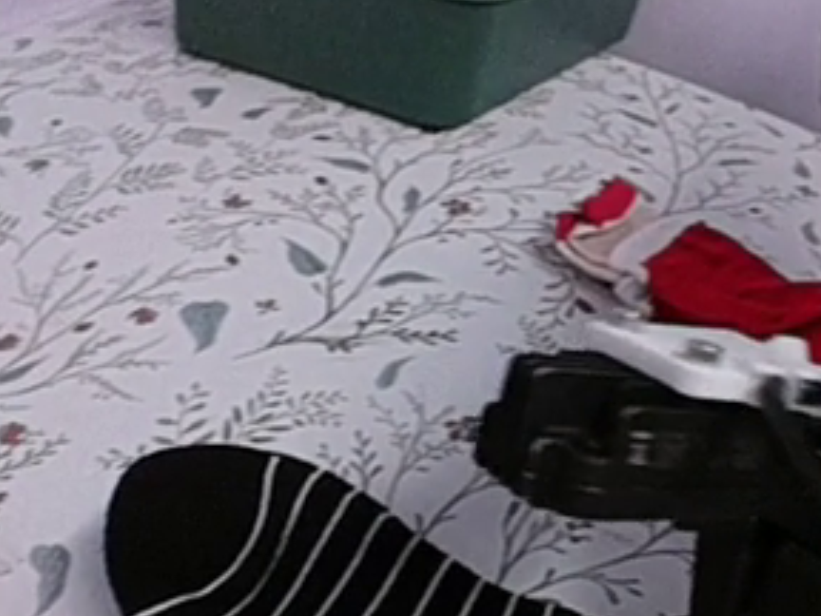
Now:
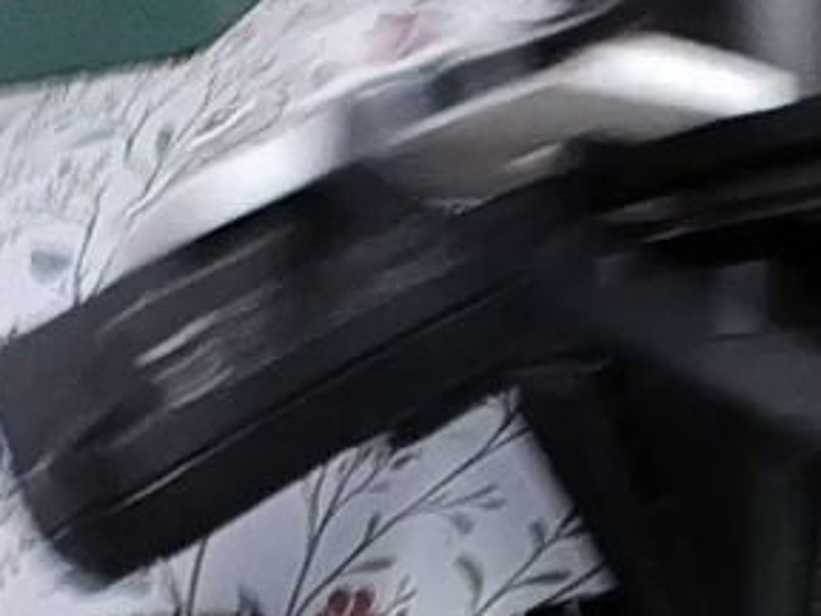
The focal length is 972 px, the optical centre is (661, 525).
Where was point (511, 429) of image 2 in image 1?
[656, 544]
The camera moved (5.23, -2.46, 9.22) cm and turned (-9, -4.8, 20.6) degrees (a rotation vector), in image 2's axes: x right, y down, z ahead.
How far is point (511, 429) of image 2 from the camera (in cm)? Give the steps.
Same point in image 1: (656, 544)
Lens distortion: small
Without the rotation = (656, 544) rotated by (9, 4.8, -20.6) degrees = (716, 379)
Shift in x = 716 − 511 = 205 px
Pixels from centre = 716 − 661 = 55 px
Depth = (focal length × move right − pixels from centre × move ahead) / shift = (972 × 5.23 − 55 × 9.22) / 205 = (5083.56 − 507.1) / 205 = 4576.46 / 205 = 22.3 cm
